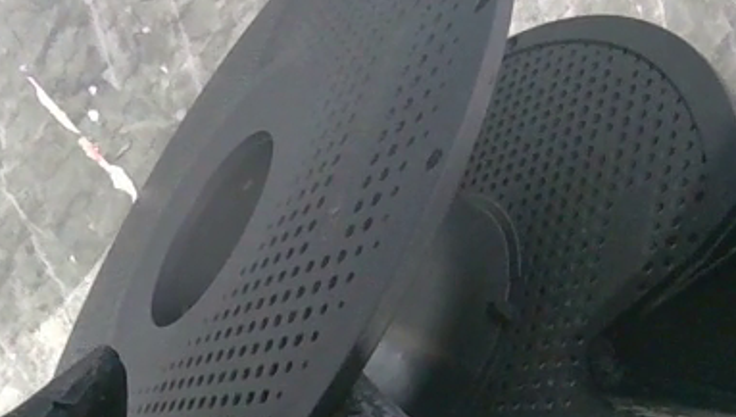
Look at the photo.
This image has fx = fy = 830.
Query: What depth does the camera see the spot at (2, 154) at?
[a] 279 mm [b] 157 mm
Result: [a] 279 mm
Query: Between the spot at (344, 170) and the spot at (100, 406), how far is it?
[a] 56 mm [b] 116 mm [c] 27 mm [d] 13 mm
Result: [a] 56 mm
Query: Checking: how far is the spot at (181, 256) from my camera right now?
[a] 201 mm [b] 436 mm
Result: [a] 201 mm
